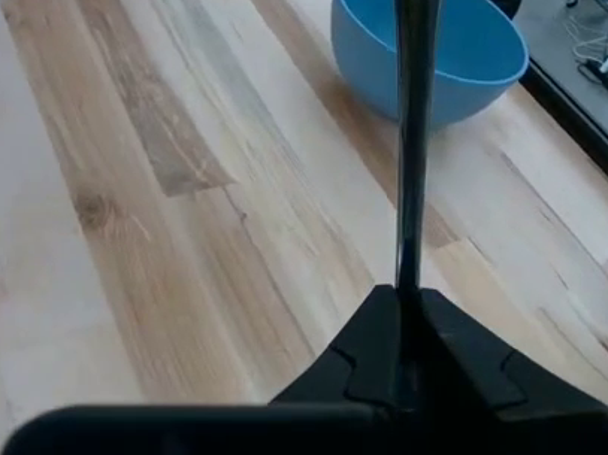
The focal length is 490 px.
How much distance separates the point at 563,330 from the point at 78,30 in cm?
37.3

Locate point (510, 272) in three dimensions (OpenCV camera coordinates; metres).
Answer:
(0.137, 0.030, 0.308)

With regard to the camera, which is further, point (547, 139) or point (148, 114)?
point (547, 139)

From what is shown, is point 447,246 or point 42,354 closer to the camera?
point 42,354

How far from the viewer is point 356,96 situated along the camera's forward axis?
1.237ft

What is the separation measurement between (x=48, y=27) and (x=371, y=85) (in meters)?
0.21

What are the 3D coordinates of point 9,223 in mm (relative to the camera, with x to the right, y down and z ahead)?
(-138, -2, 248)

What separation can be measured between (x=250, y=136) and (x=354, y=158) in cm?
7.1

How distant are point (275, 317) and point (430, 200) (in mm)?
143

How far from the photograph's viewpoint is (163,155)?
295 mm

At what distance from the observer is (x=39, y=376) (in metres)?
0.21

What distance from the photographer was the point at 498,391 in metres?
0.06

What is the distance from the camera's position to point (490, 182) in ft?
1.17

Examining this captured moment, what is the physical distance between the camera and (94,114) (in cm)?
30.2

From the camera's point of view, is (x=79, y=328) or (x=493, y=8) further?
(x=493, y=8)

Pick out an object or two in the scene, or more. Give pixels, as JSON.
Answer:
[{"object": "thin metal spoon", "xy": [408, 135]}]

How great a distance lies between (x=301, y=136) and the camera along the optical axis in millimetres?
334

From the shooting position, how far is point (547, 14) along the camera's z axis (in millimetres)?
2914
